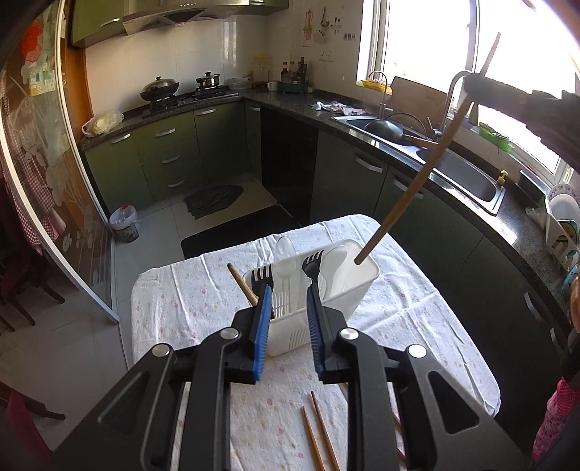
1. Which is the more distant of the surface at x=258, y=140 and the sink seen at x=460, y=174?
The surface at x=258, y=140.
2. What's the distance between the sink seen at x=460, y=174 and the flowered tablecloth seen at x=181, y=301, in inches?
~45.5 inches.
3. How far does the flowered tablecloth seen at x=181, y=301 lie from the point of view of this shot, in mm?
~368 millimetres.
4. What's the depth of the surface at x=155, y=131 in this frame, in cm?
~124.8 centimetres.
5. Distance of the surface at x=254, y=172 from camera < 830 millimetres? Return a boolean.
False
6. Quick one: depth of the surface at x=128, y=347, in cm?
~87.4 centimetres.
